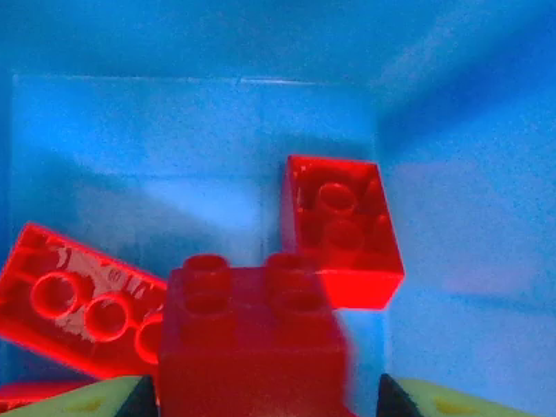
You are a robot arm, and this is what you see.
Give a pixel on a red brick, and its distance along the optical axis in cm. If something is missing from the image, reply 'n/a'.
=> (255, 388), 8.8 cm
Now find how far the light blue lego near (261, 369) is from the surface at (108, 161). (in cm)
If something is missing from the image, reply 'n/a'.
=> n/a
